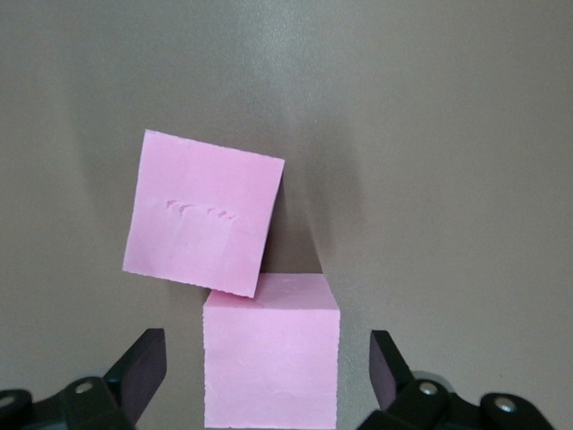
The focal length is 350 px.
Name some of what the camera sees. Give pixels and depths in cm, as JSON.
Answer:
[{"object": "pink block", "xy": [271, 358], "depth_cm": 15.9}]

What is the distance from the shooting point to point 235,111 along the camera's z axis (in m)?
0.20

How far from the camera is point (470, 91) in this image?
0.21 metres

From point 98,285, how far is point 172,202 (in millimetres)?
105

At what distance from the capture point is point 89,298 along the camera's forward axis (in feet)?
0.70

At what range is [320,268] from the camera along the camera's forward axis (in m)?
0.22

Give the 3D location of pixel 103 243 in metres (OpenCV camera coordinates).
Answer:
(-0.114, 0.015, 0.211)

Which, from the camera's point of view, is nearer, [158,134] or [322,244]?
[158,134]

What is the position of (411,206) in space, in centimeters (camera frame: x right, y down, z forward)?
(7.5, -0.8, 21.3)

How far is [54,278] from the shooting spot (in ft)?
0.70

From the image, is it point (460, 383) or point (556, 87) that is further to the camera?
point (460, 383)

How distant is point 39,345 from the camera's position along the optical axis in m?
0.22

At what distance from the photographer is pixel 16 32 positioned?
7.73 inches

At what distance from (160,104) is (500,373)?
10.82 inches

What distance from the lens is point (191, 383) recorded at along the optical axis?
0.733 ft

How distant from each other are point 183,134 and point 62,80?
0.08 meters

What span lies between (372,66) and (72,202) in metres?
0.20
